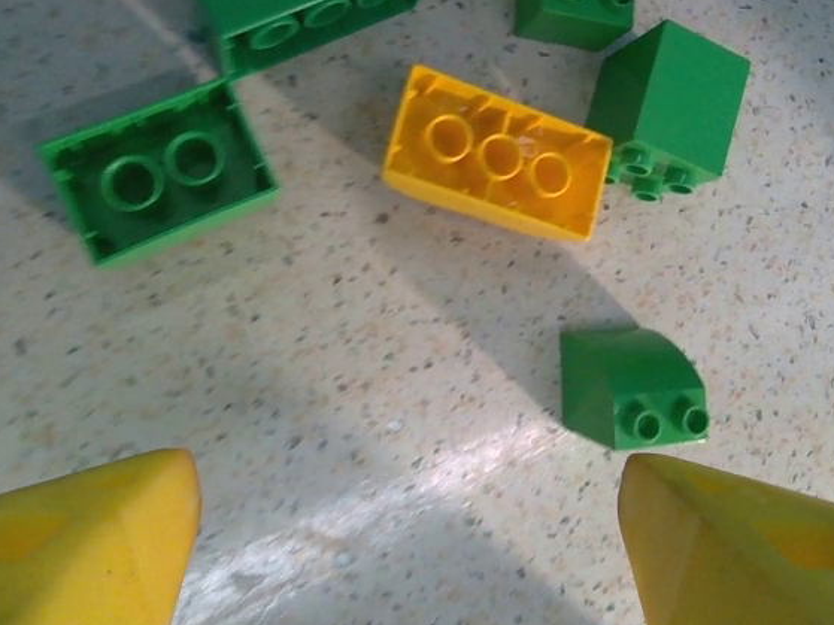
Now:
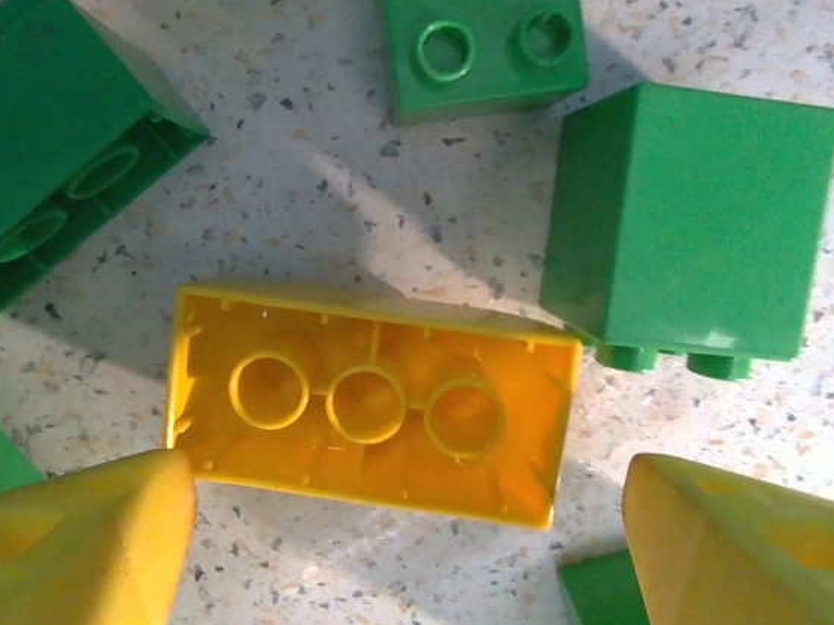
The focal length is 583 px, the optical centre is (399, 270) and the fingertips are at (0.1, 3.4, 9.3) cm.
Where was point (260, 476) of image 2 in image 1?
[439, 183]
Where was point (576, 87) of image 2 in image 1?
[625, 28]
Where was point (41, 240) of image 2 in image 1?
[325, 22]
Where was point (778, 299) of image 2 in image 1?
[714, 144]
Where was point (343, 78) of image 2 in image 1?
[493, 1]
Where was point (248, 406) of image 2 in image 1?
[435, 145]
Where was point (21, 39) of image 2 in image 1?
out of view
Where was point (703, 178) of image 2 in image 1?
[688, 74]
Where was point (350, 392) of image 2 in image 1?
[489, 148]
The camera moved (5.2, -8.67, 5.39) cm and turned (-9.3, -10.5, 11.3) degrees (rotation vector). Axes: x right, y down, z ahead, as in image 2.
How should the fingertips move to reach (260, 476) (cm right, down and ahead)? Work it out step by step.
Match in image 1: (439, 183)
Lens distortion: small
Without the rotation = (439, 183) rotated by (9.3, 10.5, -11.3) degrees = (523, 62)
Parallax in y = 62 − 476 = -414 px
Pixels from centre = 62 − 270 = -208 px
Depth = (focal length × move down − pixels from centre × move ahead) / parallax = (583 × (-8.67) − (-208) × 5.39) / (-414) = (-5054.61 − (-1121.12)) / (-414) = -3933.49 / (-414) = 9.5 cm
Right of the camera = (x − centre x) × depth / focal length = (260 − 399) × 9.5 / 583 = -2.3 cm
Down from the camera = (y − centre y) × depth / focal length = (476 − 270) × 9.5 / 583 = 3.4 cm
From the fingertips = (right, down, depth) − fingertips = (-2.3, 3.4, 9.5) − (0.1, 3.4, 9.3) = (-2.4, 0.0, 0.2) cm
If I closed now, would that point be between the fingertips? maybe
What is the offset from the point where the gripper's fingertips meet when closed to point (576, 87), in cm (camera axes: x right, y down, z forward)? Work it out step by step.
Match in image 1: (625, 28)
Lens distortion: small
Without the rotation = (625, 28) rotated by (9.3, 10.5, -11.3) degrees = (714, -183)
Parallax in y = -183 − 87 = -270 px
Pixels from centre = -183 − 270 = -453 px
Depth = (focal length × move down − pixels from centre × move ahead) / parallax = (583 × (-8.67) − (-453) × 5.39) / (-270) = (-5054.61 − (-2441.67)) / (-270) = -2612.94 / (-270) = 9.7 cm
Right of the camera = (x − centre x) × depth / focal length = (576 − 399) × 9.7 / 583 = 2.9 cm
Down from the camera = (y − centre y) × depth / focal length = (87 − 270) × 9.7 / 583 = -3.0 cm
From the fingertips = (right, down, depth) − fingertips = (2.9, -3.0, 9.7) − (0.1, 3.4, 9.3) = (2.8, -6.4, 0.4) cm
If I closed now, would that point be between the fingertips? no
